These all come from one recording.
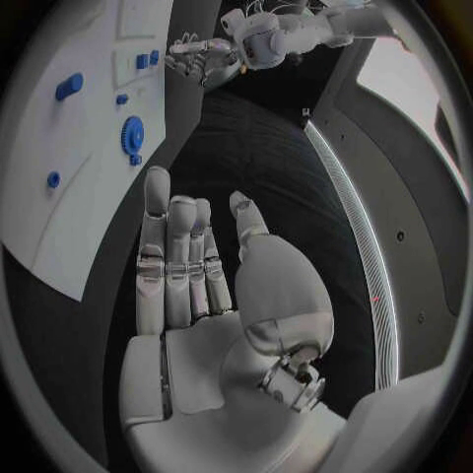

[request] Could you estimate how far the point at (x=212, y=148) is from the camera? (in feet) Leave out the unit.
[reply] 4
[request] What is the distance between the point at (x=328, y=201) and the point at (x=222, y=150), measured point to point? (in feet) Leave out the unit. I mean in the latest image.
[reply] 5
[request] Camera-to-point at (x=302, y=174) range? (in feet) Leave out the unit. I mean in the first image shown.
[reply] 5
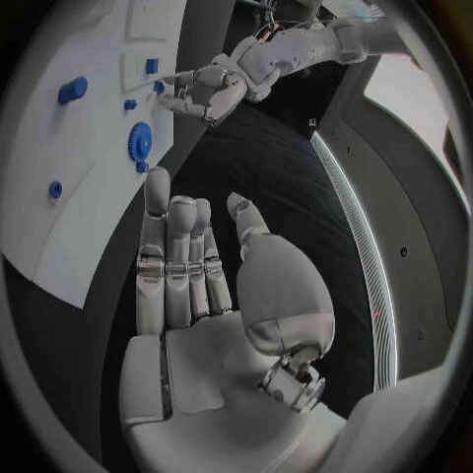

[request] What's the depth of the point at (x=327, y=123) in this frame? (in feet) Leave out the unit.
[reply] 7
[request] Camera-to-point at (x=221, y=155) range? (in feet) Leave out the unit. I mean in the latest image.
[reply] 4
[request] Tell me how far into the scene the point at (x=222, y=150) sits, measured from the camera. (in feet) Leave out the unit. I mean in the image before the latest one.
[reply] 4
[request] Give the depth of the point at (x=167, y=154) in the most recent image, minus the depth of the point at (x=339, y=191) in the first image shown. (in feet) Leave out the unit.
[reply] -5
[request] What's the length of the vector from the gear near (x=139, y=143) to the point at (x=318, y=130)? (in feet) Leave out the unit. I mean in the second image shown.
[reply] 12
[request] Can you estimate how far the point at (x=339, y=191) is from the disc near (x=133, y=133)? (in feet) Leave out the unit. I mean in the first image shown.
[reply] 8
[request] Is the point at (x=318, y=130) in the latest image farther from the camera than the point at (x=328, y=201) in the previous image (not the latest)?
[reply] Yes
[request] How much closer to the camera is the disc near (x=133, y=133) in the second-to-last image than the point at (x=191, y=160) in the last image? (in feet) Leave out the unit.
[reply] 3
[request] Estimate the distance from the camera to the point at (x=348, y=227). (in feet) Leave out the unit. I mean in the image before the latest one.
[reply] 4
